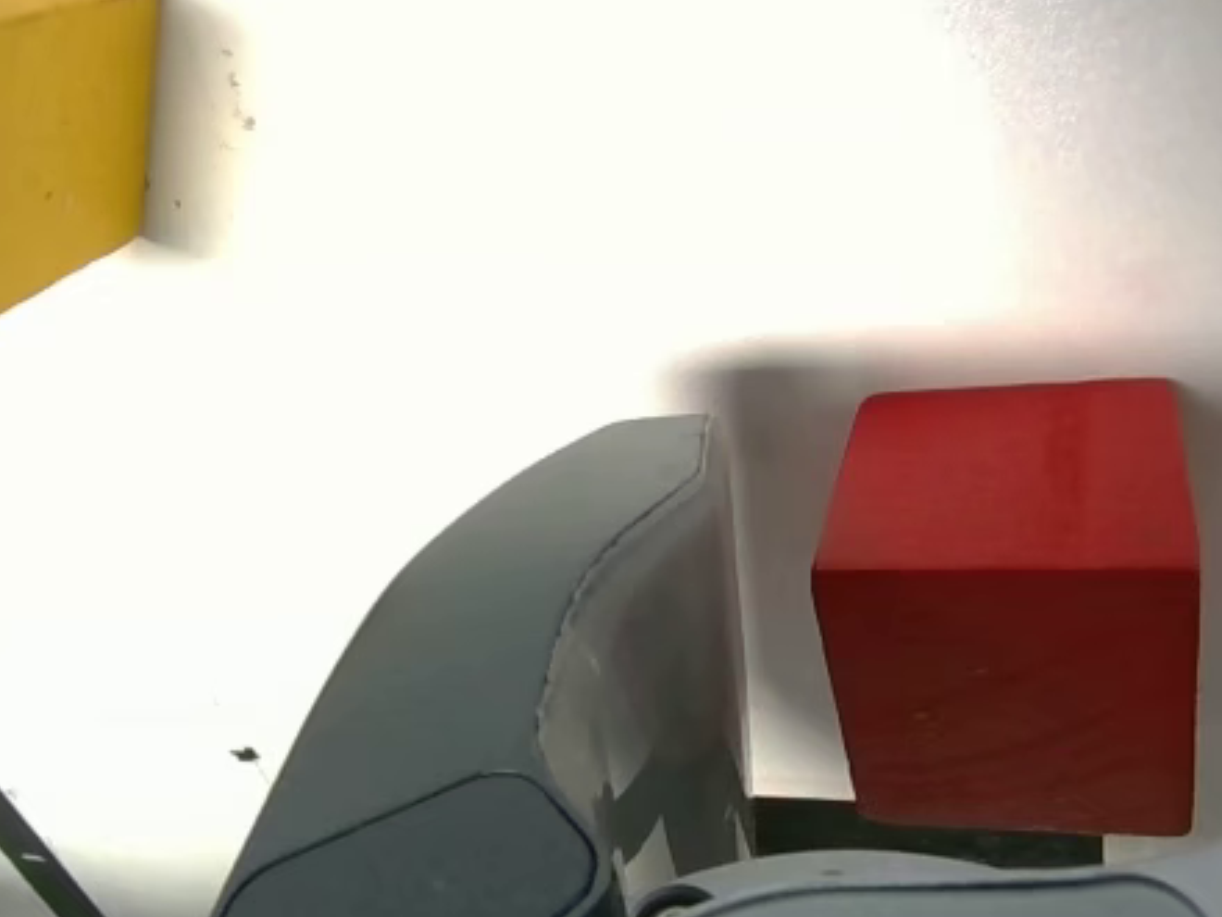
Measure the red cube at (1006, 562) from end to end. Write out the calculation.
Real size ≈ 5.5 cm
Endpoints: (1006, 387), (1006, 829)
Apparent size = 829 - 387 = 442 px
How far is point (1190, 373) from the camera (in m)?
0.136
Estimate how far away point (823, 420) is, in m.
0.153
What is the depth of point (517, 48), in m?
0.134
